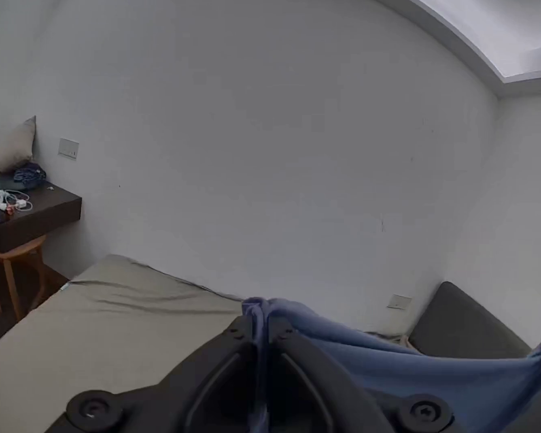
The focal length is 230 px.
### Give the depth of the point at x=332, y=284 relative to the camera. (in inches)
The depth is 46.7 inches.

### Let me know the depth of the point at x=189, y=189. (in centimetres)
Roughly 103.9 centimetres.

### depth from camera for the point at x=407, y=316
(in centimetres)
Estimated at 127.8 centimetres.

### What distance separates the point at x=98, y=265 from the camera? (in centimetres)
93.0 centimetres, roughly.

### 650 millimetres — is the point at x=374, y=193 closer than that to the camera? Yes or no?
no

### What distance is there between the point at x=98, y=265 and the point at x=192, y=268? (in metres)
My estimate is 0.504 metres.

